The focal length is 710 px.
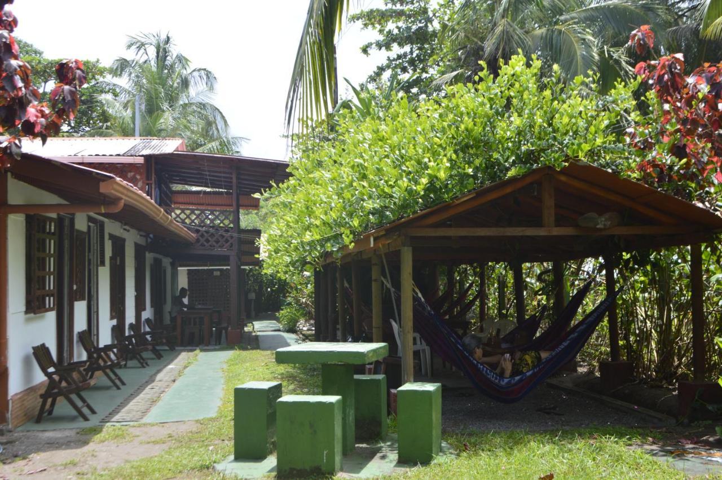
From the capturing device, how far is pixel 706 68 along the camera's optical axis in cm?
508

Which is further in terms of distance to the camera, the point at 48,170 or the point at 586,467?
the point at 48,170

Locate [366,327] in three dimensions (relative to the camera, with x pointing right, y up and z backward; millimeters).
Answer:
(77, -1145, -9211)

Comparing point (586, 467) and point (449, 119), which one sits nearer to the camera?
point (586, 467)

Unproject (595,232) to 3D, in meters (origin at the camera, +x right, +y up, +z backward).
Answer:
(2.04, 0.07, -6.17)

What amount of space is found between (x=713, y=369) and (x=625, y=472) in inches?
128

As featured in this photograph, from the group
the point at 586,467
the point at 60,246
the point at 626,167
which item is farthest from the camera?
the point at 60,246

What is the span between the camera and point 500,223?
742cm

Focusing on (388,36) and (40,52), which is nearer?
(388,36)

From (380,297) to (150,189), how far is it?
7.69 metres

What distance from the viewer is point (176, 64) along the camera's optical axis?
26281mm

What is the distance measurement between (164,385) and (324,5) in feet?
21.3

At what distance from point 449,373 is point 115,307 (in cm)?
516

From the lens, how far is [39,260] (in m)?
7.01

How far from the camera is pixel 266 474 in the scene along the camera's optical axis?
4.45 meters

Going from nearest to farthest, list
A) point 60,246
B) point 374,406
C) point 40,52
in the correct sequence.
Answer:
point 374,406 < point 60,246 < point 40,52

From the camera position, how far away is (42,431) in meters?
6.04

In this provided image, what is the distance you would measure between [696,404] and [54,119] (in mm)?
5377

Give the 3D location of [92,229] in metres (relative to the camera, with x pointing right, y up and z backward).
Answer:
(-3.48, 0.13, -9.17)

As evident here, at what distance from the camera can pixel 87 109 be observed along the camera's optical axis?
25.0 meters

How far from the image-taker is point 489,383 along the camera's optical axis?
6195 millimetres

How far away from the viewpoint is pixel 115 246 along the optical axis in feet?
35.2

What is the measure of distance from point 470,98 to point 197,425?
379 cm
